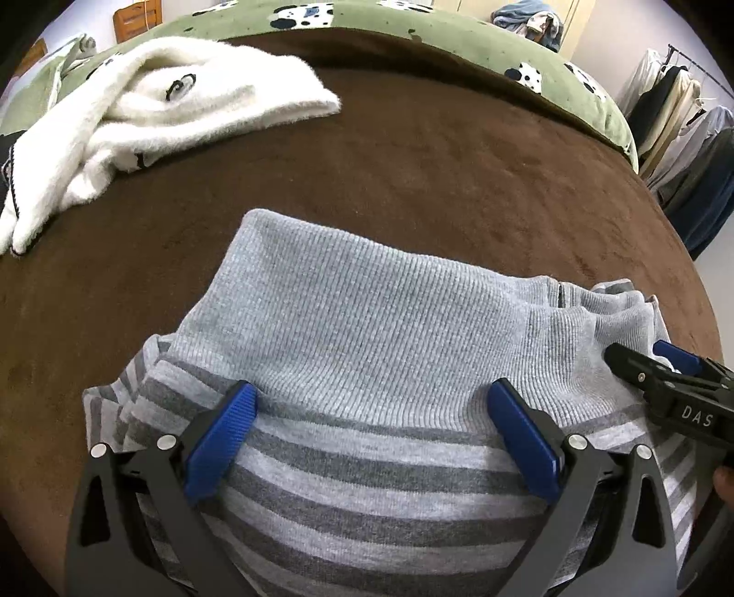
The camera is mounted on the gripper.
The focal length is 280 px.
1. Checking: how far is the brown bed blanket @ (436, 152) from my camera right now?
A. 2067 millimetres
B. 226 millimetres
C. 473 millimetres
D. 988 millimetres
B
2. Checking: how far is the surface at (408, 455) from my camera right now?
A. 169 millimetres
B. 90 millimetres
B
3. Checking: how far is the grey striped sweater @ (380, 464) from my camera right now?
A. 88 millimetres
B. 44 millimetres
A
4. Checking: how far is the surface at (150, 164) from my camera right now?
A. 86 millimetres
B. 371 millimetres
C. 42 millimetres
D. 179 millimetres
D
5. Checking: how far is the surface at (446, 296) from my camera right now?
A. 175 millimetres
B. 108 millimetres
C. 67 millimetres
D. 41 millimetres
B
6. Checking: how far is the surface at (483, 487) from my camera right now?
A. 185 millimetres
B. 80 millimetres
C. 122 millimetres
B
